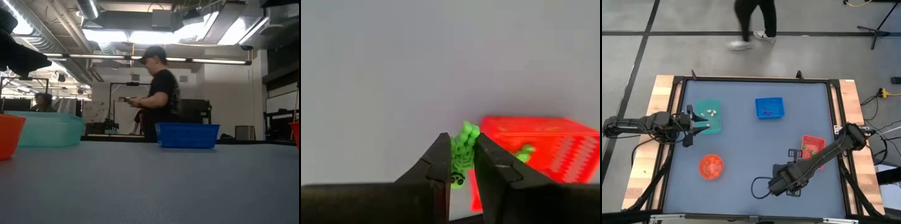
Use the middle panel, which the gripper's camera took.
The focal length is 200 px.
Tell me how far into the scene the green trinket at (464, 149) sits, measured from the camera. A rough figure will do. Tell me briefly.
Relative to the camera, the green trinket at (464, 149) sits at a depth of 10 cm.
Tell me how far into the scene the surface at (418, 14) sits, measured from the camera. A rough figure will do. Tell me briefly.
Relative to the camera, the surface at (418, 14) sits at a depth of 18 cm.
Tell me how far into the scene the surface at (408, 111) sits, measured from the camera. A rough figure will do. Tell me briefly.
Relative to the camera, the surface at (408, 111) sits at a depth of 22 cm.
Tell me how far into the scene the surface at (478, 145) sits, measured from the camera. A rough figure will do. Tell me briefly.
Relative to the camera, the surface at (478, 145) sits at a depth of 9 cm.
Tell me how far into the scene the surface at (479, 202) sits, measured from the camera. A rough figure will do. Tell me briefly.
Relative to the camera, the surface at (479, 202) sits at a depth of 24 cm.
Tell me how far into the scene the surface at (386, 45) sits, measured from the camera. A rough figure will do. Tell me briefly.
Relative to the camera, the surface at (386, 45) sits at a depth of 18 cm.
